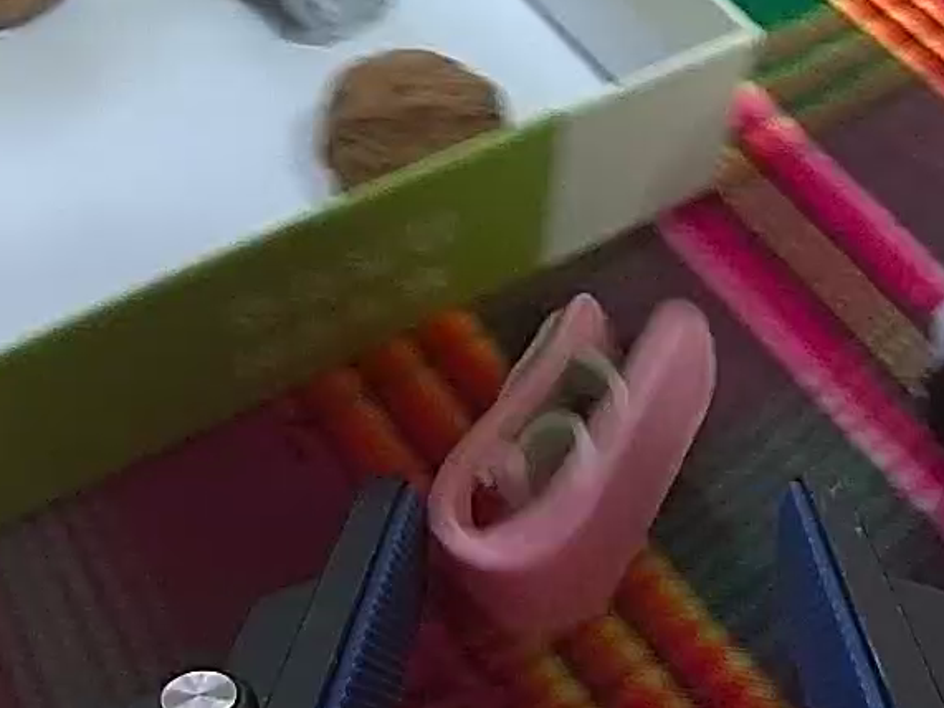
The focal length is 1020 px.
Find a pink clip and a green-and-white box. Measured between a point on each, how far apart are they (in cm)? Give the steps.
Pink clip: at (543, 566), depth ≈ 11.6 cm
Green-and-white box: at (111, 245), depth ≈ 15.5 cm
Difference across the image ≈ 8.3 cm
Depth difference = 15.5 - 11.6 = 3.9 cm
Distance = √(difference across the image² + depth difference²) = √(8.3² + 3.9²) = 9.2 cm
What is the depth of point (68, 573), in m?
0.122
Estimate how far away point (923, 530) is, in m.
0.142
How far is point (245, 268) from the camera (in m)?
0.118
